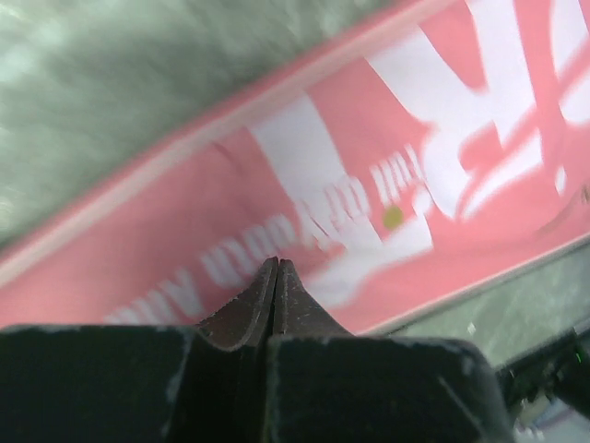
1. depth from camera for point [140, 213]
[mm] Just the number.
145
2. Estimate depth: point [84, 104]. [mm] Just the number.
124
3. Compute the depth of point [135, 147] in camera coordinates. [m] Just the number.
0.14
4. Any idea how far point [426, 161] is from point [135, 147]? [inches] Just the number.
5
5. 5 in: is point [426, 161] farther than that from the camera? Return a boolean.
True
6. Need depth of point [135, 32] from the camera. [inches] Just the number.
5
